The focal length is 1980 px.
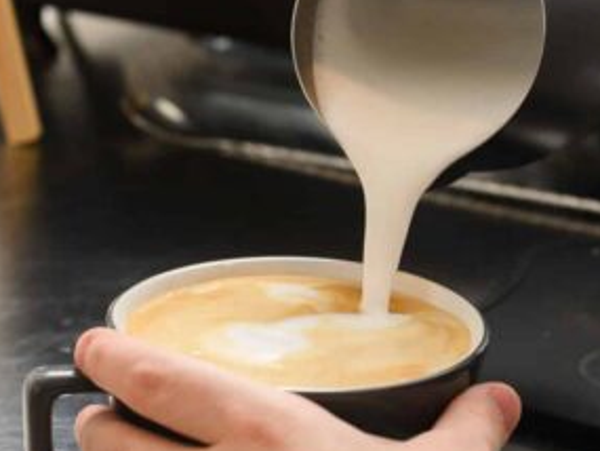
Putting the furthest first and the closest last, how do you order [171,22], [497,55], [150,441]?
1. [171,22]
2. [497,55]
3. [150,441]

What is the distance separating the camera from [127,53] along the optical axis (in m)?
1.56

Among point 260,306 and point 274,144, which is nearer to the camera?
point 260,306

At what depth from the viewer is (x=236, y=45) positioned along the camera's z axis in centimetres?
155

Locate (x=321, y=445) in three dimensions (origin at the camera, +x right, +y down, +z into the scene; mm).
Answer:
(8, 83, 749)

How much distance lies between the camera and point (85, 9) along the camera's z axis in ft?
4.70

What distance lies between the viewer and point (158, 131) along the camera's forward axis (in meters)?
1.39

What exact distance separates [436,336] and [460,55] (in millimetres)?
167

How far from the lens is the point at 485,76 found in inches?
37.5

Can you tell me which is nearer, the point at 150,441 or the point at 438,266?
the point at 150,441

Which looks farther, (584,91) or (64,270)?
(64,270)

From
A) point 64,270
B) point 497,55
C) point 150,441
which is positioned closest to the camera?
point 150,441

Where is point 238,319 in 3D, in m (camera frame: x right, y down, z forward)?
(-0.03, 0.04, 0.86)

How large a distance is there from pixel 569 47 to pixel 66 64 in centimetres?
68

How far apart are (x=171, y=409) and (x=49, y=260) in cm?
42

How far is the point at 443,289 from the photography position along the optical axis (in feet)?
2.90

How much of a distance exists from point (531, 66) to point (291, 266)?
0.15 meters

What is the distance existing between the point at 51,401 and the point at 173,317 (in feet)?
0.26

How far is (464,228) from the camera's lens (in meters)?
1.22

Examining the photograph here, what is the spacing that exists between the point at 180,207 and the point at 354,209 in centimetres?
11

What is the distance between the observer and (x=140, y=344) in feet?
2.54

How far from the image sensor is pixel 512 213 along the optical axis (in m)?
1.25

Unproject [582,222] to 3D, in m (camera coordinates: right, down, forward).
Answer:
(0.18, 0.00, 1.24)
